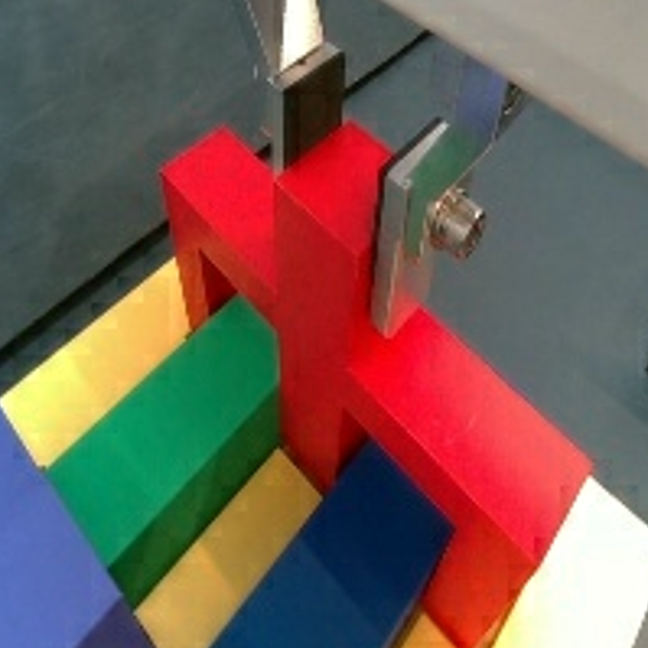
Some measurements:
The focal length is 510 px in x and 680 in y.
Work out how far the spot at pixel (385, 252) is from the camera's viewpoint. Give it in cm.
11.8 cm.
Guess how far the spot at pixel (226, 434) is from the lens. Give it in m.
0.174 m.
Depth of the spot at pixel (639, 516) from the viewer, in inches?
9.9 in.
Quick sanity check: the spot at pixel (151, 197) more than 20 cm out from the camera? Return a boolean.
True
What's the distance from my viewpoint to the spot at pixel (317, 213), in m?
0.127 m.
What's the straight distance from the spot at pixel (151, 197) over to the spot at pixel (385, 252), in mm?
255 mm.
